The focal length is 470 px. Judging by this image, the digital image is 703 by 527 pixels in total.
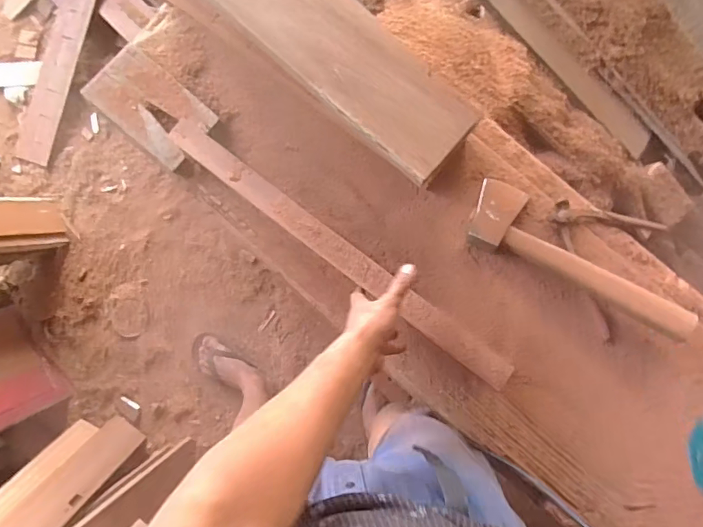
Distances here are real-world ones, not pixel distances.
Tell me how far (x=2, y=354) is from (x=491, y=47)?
4.591 ft

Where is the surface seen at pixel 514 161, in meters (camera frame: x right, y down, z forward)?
(0.267, -0.167, 0.773)

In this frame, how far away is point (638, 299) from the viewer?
0.686 m

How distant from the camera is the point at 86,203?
1.371 m

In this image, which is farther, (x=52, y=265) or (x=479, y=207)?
(x=52, y=265)

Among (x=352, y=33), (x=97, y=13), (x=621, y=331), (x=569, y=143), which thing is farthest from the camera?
(x=97, y=13)

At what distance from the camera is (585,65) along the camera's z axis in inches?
35.54

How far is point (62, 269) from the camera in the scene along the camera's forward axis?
1.368m

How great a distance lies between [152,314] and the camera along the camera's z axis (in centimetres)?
139.0

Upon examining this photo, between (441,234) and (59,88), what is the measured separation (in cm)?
124.9

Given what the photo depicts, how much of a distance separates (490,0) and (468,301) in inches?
22.65

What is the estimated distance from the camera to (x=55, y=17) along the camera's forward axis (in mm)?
1379

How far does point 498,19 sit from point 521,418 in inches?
27.77

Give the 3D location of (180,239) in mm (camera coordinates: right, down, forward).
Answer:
(-498, -69, 1379)

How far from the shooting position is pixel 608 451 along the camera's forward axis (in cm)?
72.1

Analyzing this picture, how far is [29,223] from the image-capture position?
4.299 feet

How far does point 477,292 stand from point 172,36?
65.4 cm

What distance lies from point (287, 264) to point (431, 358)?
27.0 centimetres

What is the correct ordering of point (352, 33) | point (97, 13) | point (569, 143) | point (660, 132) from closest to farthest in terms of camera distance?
1. point (352, 33)
2. point (569, 143)
3. point (660, 132)
4. point (97, 13)

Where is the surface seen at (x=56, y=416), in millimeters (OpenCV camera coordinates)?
(-969, 504, 1553)

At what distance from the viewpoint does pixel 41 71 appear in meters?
1.374

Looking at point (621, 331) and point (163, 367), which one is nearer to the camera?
point (621, 331)

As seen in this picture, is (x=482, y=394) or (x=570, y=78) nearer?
(x=482, y=394)
